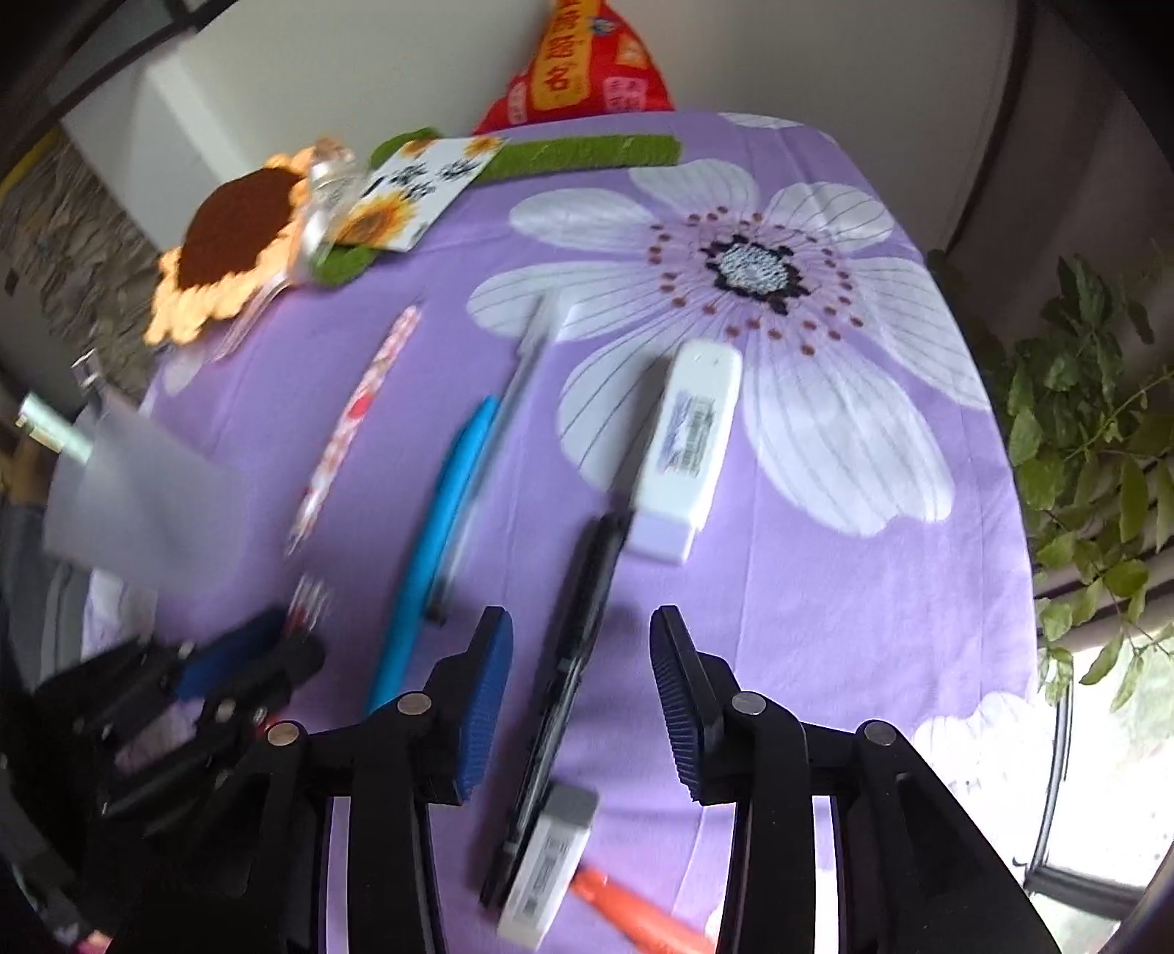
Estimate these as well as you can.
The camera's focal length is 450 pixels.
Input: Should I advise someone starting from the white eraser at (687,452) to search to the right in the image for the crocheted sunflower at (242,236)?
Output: No
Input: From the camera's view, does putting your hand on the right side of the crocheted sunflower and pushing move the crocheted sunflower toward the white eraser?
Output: No
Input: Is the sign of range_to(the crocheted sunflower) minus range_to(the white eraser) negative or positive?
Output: Positive
